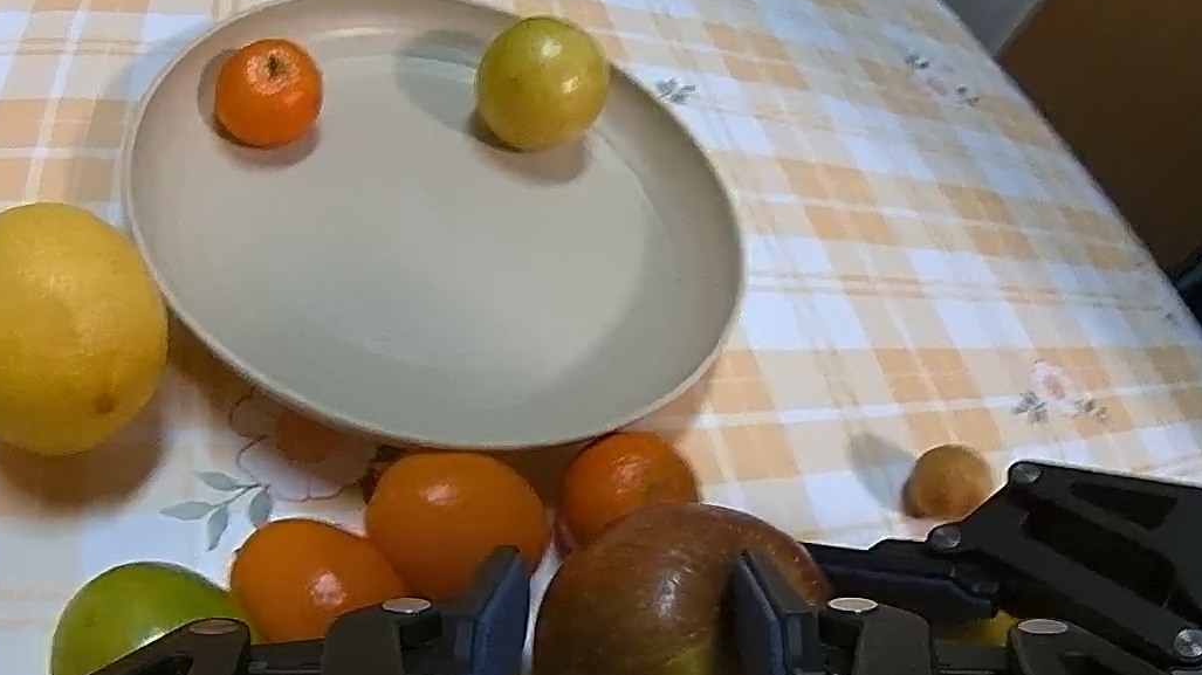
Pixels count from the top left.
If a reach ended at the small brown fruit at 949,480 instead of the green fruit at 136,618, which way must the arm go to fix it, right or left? left
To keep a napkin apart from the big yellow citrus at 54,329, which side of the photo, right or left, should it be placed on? right
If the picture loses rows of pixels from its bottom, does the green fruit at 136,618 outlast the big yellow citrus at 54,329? no
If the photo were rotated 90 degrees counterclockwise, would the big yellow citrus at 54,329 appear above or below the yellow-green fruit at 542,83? below
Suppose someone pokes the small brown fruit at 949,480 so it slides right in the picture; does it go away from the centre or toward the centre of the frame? away from the centre
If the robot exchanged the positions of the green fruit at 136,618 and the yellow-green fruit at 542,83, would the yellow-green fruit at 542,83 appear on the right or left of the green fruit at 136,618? left
